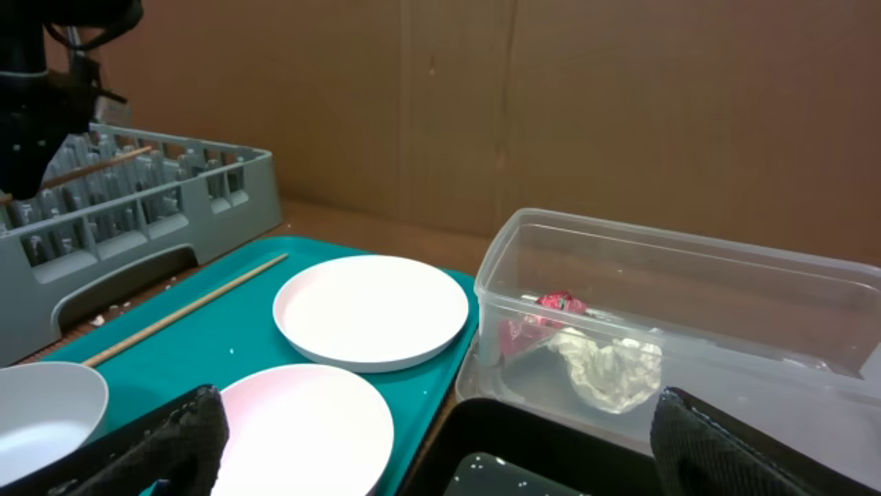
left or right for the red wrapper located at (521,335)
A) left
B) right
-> B)
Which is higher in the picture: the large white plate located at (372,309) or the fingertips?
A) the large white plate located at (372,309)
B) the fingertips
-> A)
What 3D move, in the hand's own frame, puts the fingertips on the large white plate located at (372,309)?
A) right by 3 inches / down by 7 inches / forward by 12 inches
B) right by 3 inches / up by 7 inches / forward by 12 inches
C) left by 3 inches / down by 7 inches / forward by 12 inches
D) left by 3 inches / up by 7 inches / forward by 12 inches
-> C)
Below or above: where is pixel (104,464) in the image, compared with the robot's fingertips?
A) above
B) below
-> B)
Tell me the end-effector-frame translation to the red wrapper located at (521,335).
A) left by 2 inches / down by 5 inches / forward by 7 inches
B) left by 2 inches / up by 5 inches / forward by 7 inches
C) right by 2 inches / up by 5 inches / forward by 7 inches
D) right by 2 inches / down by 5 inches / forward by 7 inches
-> D)
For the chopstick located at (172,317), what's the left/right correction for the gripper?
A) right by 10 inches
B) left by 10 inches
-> B)
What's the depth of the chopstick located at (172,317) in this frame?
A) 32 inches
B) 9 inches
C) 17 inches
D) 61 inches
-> C)
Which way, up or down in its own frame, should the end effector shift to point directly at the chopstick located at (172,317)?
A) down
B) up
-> A)
